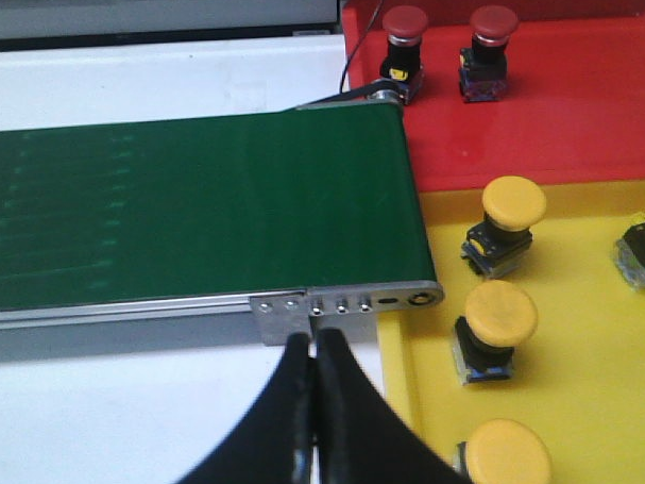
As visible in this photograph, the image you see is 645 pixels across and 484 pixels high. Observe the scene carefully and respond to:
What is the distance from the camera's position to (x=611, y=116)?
0.462 meters

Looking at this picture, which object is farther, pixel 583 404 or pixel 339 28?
pixel 339 28

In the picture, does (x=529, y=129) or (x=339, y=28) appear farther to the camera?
(x=339, y=28)

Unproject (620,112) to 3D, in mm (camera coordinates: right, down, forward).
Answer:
(261, -114, 465)

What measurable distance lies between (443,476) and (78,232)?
318 millimetres

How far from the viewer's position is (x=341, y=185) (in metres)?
0.345

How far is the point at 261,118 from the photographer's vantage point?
1.248 feet

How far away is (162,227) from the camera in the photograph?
332 millimetres

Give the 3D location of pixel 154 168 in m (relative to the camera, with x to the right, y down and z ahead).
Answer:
(-0.116, -0.051, 0.359)

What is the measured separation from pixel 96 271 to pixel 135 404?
0.305 ft

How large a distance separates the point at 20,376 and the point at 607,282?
0.409m

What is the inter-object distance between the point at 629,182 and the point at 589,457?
0.195 metres

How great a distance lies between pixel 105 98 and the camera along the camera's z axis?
506mm

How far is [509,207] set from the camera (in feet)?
1.053

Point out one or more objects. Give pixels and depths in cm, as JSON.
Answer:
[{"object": "red tray", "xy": [572, 104], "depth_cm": 47.2}, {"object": "yellow tray", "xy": [593, 338], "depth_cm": 35.3}]

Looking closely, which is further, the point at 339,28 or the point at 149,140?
the point at 339,28

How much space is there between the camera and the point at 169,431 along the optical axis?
1.092 feet

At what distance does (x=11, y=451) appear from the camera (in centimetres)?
33.0
